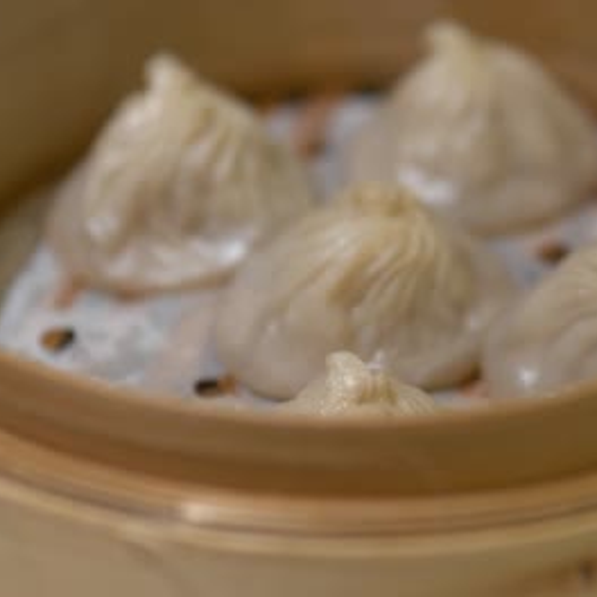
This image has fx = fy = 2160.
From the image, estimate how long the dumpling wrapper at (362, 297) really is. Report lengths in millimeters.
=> approx. 52 millimeters
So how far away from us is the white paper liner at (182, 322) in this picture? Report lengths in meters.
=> approx. 0.402 meters
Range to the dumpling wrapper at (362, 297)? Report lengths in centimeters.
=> approx. 38.1 centimeters
